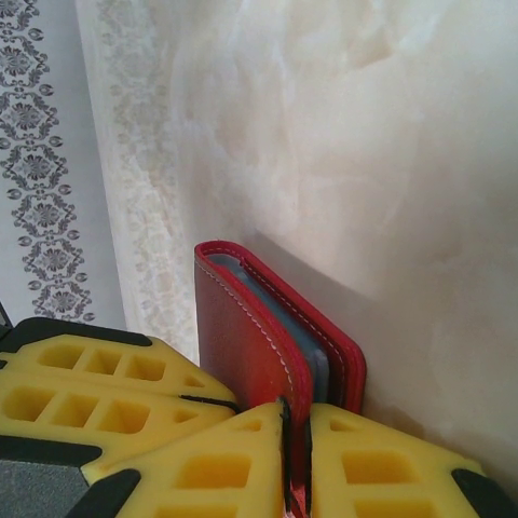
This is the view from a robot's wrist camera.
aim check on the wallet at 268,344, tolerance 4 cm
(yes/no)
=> yes
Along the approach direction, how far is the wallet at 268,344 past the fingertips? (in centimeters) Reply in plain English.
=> The wallet at 268,344 is 0.9 cm ahead.
